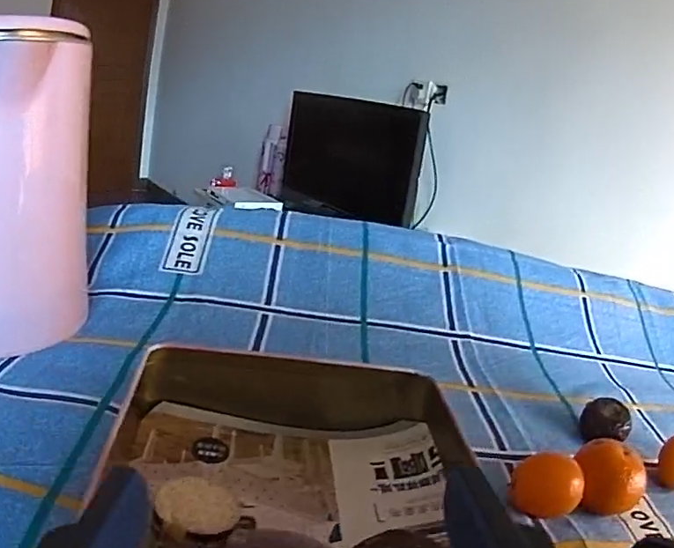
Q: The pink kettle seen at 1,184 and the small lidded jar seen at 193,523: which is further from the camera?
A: The pink kettle
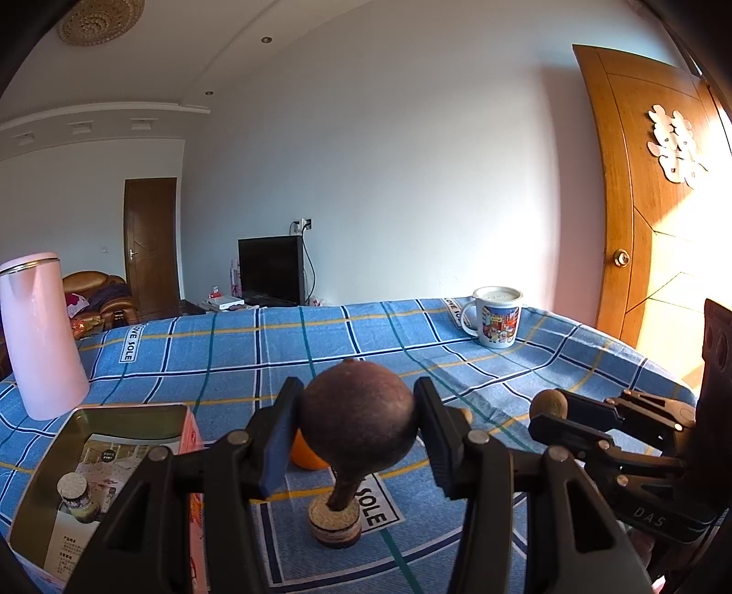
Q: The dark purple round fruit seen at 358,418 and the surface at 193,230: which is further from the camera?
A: The surface at 193,230
